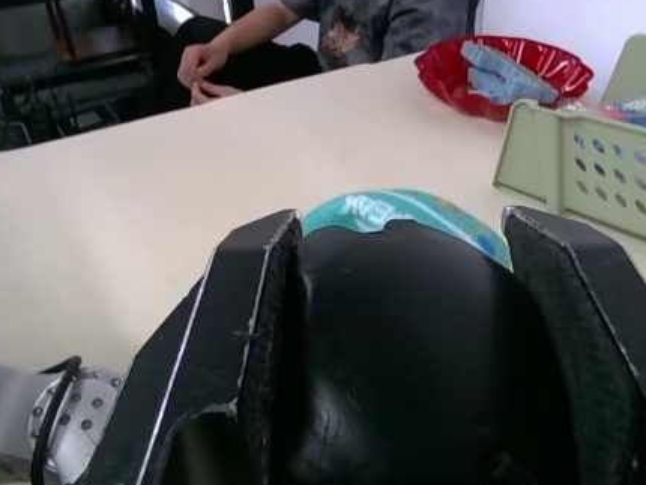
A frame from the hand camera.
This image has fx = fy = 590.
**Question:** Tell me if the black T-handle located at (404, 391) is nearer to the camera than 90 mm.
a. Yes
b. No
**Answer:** a. Yes

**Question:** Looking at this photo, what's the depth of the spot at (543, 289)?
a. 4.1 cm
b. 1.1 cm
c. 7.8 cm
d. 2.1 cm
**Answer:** c. 7.8 cm

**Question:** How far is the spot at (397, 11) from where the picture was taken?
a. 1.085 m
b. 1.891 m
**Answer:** a. 1.085 m

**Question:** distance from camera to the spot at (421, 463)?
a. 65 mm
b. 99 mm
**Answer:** a. 65 mm

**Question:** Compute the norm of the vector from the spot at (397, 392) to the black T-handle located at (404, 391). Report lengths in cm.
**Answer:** 0.1 cm

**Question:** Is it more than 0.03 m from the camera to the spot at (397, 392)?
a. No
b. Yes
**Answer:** b. Yes

